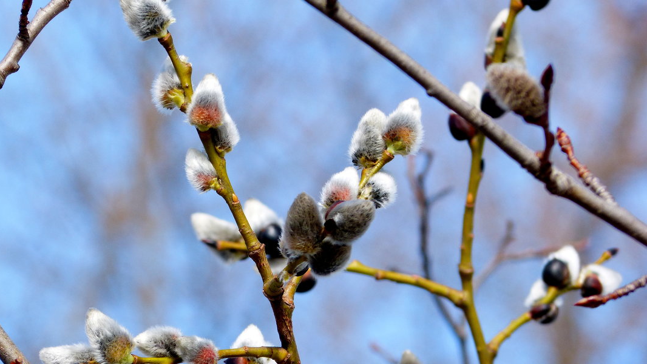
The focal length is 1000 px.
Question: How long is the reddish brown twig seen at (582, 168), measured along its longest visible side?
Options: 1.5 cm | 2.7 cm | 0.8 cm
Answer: 2.7 cm

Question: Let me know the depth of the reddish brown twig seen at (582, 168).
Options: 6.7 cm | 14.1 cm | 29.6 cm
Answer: 29.6 cm

